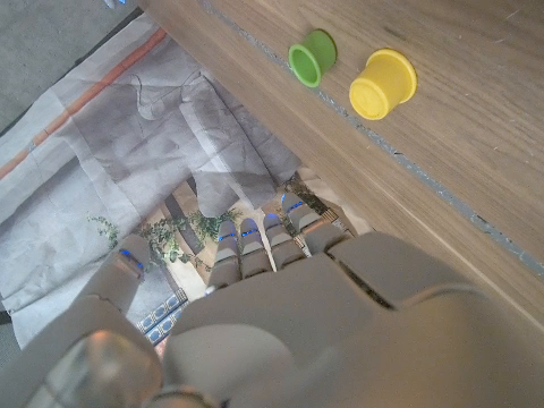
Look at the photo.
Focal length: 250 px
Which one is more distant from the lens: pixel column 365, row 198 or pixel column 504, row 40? pixel column 365, row 198
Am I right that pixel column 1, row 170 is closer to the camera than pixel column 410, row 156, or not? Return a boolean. false
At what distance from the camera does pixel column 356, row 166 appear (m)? about 0.438 meters
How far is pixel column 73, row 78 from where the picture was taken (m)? about 0.770 meters
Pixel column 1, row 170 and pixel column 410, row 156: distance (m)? about 1.092 meters
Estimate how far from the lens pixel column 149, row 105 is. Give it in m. about 0.715 meters
